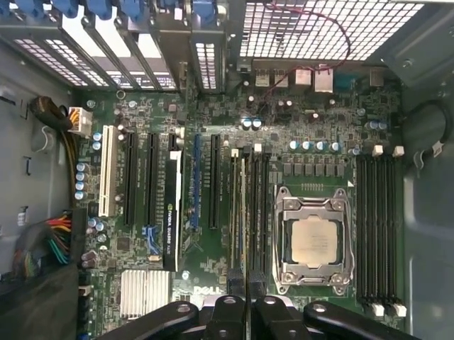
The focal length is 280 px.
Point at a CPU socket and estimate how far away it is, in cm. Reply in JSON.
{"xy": [313, 254], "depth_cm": 26.4}
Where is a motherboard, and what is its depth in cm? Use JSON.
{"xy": [251, 191], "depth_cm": 27.3}
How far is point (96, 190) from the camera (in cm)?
27.2
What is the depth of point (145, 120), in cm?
27.9
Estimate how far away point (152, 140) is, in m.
0.270
